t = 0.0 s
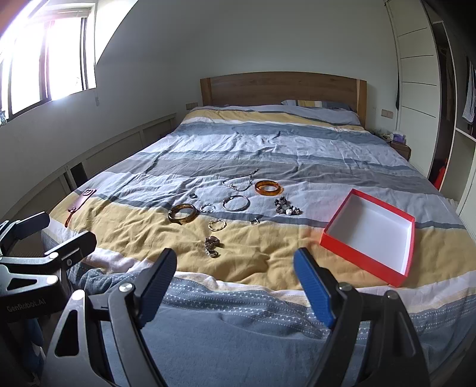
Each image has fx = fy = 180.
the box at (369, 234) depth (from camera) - 33.5 cm.
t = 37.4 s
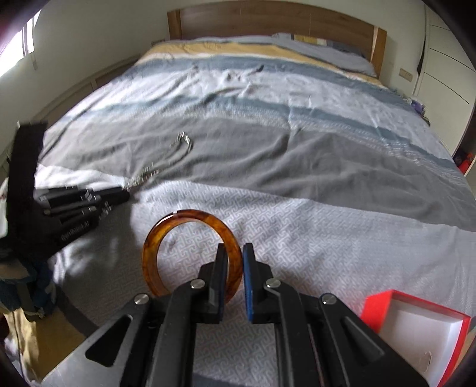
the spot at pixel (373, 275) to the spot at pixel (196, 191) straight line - 20.3 cm.
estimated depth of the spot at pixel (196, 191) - 19.3 cm.
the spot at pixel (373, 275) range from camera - 12.6 cm.
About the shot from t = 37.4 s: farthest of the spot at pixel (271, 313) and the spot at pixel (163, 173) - The spot at pixel (163, 173).
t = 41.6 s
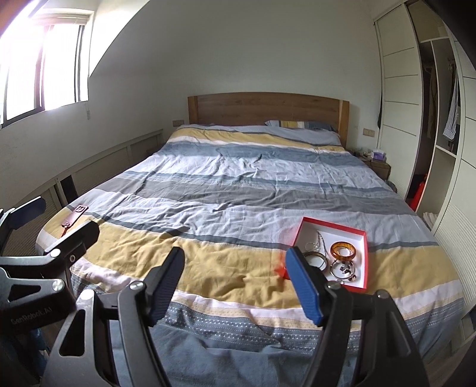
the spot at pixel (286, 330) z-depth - 25.0 cm.
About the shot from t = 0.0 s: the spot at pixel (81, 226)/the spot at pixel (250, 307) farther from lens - The spot at pixel (81, 226).
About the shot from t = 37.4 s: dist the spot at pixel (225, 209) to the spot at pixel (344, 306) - 13.9 cm.
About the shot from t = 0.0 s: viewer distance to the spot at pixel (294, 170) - 62.6 cm.
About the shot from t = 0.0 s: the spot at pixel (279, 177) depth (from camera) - 58.7 cm.
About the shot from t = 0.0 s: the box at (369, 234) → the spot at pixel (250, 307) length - 32.4 cm.
